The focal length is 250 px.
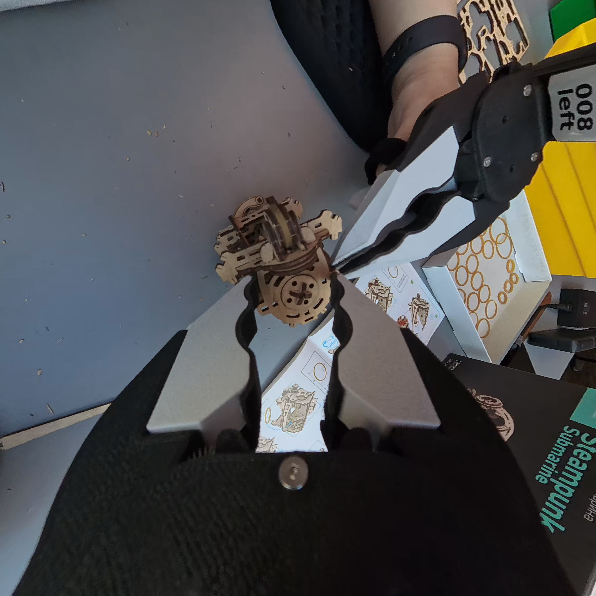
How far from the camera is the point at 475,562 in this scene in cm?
4.0

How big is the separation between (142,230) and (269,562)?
0.208 m

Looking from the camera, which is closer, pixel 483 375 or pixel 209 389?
pixel 209 389

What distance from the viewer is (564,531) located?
16.7 cm

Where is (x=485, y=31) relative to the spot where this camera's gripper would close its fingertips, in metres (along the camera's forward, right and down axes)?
(0.177, 0.249, -0.338)

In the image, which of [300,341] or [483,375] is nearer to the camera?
[300,341]

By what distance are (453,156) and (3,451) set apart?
340 millimetres

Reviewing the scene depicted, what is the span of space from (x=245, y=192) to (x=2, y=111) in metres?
0.152

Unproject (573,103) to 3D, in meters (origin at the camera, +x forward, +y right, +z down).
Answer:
(0.140, 0.154, -0.108)

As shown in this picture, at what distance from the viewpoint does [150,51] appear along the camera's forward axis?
18.3 centimetres

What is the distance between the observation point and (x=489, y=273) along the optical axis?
0.373 m

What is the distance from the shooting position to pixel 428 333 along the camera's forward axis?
32.0 cm

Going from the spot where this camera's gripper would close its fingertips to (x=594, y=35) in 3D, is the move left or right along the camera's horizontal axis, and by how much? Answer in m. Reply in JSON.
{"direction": "right", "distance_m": 0.402}

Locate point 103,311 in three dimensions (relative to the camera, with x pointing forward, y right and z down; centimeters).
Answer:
(18.1, -14.1, 1.0)

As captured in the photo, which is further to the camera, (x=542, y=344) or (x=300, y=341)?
(x=542, y=344)

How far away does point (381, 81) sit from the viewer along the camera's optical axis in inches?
9.69

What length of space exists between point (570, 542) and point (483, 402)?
11.5cm

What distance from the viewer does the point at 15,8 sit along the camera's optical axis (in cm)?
15.3

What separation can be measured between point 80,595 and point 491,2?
0.598m

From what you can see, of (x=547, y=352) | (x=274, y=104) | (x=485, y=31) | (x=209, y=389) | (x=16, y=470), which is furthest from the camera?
(x=547, y=352)

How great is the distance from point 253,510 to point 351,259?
137 millimetres

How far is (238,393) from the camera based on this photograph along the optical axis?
0.229 feet

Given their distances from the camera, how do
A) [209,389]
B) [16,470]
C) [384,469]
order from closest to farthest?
[384,469]
[209,389]
[16,470]

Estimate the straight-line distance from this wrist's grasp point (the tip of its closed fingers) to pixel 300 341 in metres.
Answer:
0.113

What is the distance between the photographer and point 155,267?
0.193m

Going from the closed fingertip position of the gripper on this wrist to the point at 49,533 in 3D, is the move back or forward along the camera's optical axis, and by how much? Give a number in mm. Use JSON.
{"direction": "back", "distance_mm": 108}

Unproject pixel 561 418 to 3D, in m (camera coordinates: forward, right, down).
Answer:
(0.218, 0.229, 0.105)
